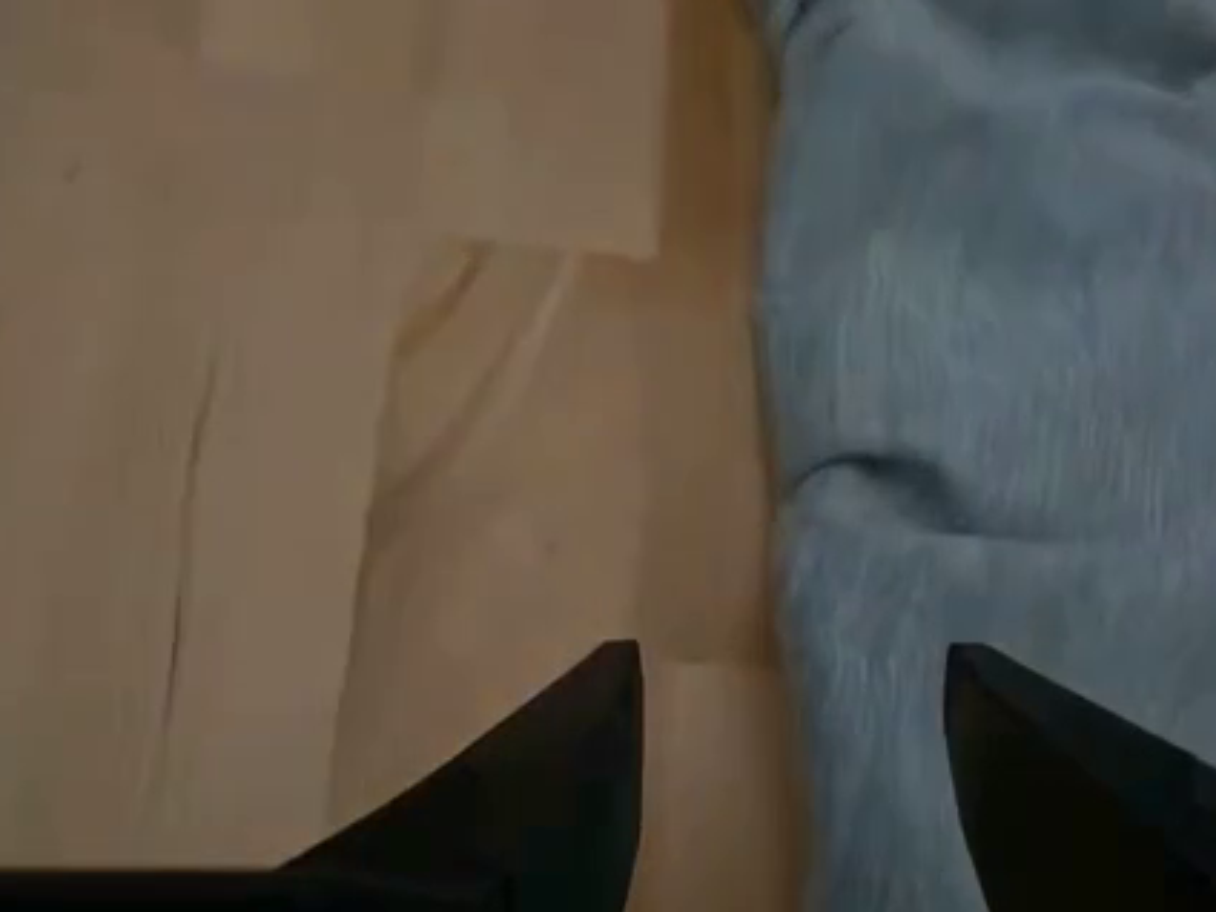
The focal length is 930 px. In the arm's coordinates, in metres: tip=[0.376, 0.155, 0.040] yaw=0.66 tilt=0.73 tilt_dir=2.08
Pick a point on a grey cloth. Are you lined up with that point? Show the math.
Grey cloth: pixel (1194, 314)
Spot straight below the gripper: (733, 735)
Error right in the image ≈ 0.102 m
Error up in the image ≈ 0.093 m
Image right, in the arm's axes = (cos(yaw), sin(yaw)) = (cos(0.66), sin(0.66)) = (0.790, 0.613)
Image up, in the arm's axes = (-sin(yaw), cos(yaw)) = (-0.613, 0.790)
Move = error right * image right + error up * image up = 0.102 * (0.790, 0.613) + 0.093 * (-0.613, 0.790) = (0.024, 0.136) m
New position = tip + move = (0.376, 0.155) + (0.024, 0.136) = (0.400, 0.291) m
Length of the move = sqrt(0.024^2 + 0.136^2) = 0.138 m
Lined up (within 0.02 m)? 0.138 >= 0.02, so no
